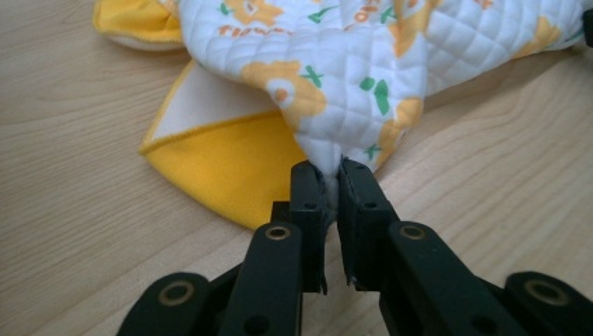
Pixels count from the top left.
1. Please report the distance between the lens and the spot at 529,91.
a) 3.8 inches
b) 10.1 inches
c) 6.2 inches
c
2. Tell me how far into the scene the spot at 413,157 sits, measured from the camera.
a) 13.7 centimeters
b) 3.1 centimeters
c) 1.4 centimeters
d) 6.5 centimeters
a
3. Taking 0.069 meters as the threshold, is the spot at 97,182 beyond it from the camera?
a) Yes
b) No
a
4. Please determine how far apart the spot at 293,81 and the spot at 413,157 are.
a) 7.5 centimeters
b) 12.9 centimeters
a
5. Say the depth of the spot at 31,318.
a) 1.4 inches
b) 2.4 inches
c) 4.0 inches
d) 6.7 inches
c
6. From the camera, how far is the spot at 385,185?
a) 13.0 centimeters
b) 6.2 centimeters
a
